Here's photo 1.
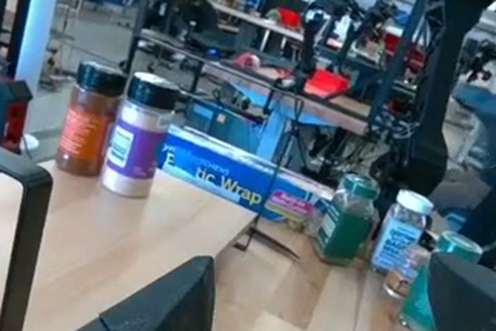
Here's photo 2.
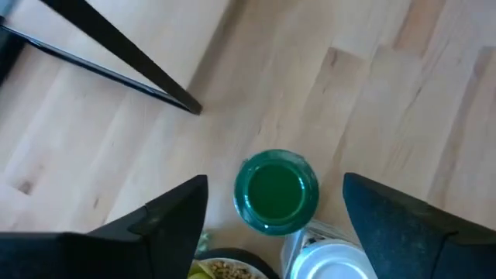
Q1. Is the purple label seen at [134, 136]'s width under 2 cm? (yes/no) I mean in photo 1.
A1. No

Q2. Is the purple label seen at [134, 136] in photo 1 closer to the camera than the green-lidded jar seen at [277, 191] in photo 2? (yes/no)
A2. No

